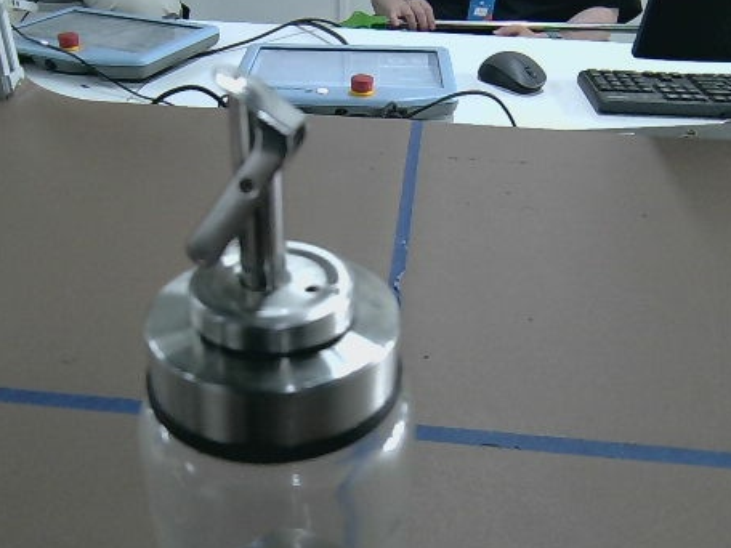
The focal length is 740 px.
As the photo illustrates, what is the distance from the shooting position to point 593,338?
42.0cm

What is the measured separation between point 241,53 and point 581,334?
2.913 ft

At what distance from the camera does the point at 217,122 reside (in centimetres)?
67.0

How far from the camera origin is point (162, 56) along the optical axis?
3.486 feet

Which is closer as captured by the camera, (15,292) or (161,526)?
(161,526)

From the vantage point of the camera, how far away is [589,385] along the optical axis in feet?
1.267

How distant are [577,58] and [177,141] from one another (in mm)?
800

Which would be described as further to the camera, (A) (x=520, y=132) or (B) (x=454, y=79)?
(B) (x=454, y=79)

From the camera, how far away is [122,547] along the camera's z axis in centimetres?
29.1

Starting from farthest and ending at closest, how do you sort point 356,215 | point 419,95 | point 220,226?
point 419,95 > point 356,215 > point 220,226

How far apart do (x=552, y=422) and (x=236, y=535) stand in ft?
0.797

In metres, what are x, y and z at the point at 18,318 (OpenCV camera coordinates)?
(-0.196, 0.025, 0.416)

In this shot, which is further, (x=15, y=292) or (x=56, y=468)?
(x=15, y=292)

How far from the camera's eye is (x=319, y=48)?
3.654 feet

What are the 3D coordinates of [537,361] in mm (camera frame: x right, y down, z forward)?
(93, 47, 401)

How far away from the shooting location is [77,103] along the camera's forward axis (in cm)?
69.6

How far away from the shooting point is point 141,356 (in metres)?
0.391

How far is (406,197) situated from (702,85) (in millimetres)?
703

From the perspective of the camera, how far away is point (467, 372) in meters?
0.391

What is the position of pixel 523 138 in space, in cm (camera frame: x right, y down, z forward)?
(14.0, -12.0, 66.6)

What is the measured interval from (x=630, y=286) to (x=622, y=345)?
6.6 centimetres

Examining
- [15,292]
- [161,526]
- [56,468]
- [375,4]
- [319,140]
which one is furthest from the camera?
[375,4]

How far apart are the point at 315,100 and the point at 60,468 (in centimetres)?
68.8
